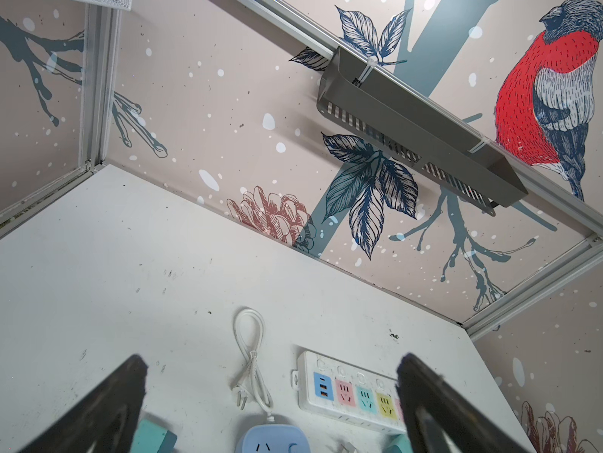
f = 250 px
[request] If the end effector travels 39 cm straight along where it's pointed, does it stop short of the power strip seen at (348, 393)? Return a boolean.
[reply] False
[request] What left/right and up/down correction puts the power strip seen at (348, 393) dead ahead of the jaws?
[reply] Right 13.2 cm and down 33.7 cm.
